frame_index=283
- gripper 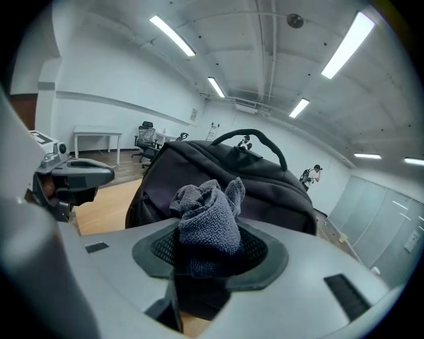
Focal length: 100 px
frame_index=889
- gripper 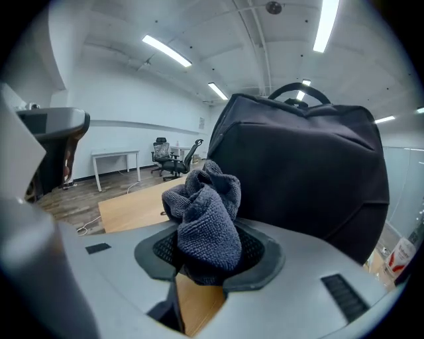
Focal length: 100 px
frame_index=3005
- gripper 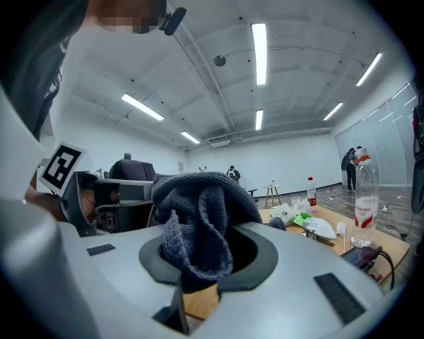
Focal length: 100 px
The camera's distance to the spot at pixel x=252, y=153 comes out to 4.56 m.
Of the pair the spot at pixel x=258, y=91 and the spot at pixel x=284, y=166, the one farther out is the spot at pixel x=284, y=166.
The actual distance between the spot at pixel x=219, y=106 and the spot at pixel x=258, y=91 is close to 1.40 m.
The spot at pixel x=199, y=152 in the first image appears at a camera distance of 0.18 m.
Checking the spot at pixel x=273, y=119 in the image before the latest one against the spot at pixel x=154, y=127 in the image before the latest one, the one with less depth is the spot at pixel x=273, y=119 in the image before the latest one.
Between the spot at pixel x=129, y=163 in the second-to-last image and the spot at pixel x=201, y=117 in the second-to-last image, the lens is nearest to the spot at pixel x=129, y=163 in the second-to-last image.
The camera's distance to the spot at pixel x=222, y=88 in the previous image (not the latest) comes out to 3.54 m.
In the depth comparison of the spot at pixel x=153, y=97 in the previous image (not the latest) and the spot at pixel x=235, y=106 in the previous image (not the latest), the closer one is the spot at pixel x=235, y=106 in the previous image (not the latest).
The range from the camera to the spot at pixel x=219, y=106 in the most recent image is 3.11 m.
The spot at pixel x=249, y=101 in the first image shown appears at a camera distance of 3.29 m.
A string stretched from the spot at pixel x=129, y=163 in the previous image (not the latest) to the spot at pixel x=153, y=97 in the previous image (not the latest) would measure 2.24 m.
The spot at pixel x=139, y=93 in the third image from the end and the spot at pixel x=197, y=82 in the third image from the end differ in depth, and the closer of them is the spot at pixel x=139, y=93 in the third image from the end.
